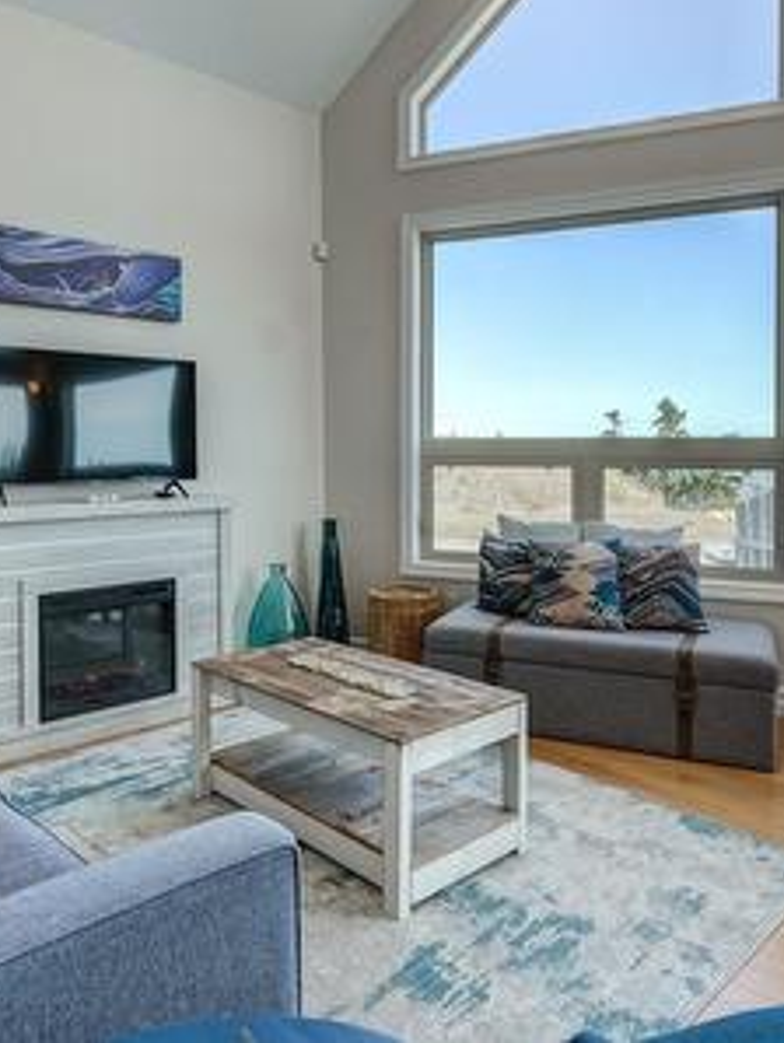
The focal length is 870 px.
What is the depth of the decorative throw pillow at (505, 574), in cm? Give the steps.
Edge pixels: (505, 536), (505, 617)
Real size: about 36.5 cm
Size in pixels = 617 - 536 = 81 px
Distance = focal length * real size / size in pixels = 870 * 36.5 / 81 = 392.0 cm
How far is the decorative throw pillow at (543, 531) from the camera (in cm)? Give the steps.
Edge pixels: (495, 527), (579, 535)
Real size: about 40.2 cm
Size in pixels = sqrt((579 - 495)^2 + (535 - 527)^2) = 84 px
Distance = focal length * real size / size in pixels = 870 * 40.2 / 84 = 416.4 cm
